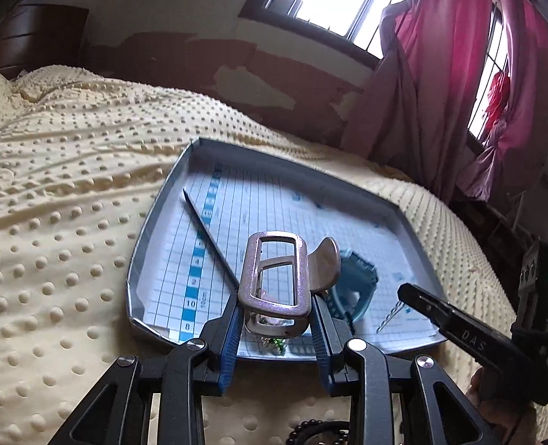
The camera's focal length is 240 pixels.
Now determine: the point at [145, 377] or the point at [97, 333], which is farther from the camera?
the point at [97, 333]

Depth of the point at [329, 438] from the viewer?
around 9.9 centimetres

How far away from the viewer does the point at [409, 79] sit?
around 79.2 centimetres

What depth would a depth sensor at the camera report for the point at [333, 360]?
around 6.8 centimetres

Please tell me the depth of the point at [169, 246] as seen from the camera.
around 18.8 centimetres

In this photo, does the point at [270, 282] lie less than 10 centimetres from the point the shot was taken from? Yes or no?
no

